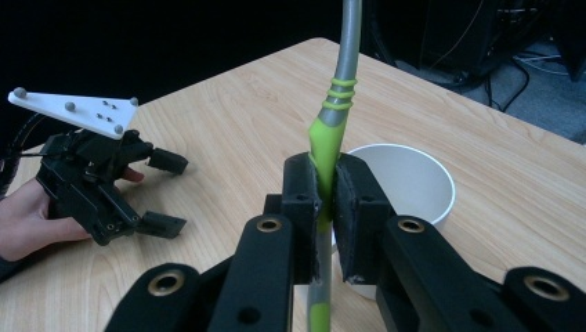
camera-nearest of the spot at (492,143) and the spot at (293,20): The spot at (492,143).
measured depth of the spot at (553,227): 9.9in.
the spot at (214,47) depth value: 30.4in.
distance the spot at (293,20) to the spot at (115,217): 30.1in.
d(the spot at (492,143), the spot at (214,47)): 26.4in.
